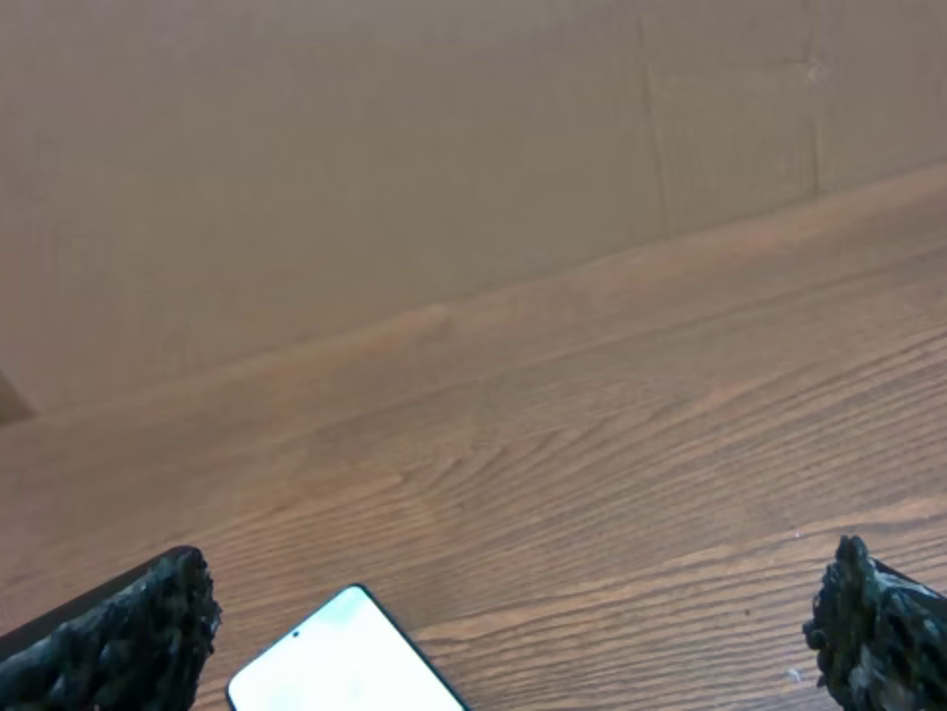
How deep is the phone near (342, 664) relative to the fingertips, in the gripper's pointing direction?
12.2 centimetres

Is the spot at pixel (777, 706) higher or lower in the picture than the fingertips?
lower

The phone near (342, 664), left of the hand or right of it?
left

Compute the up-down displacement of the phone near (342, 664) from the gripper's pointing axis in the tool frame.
17.3 centimetres down

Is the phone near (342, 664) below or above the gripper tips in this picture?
below

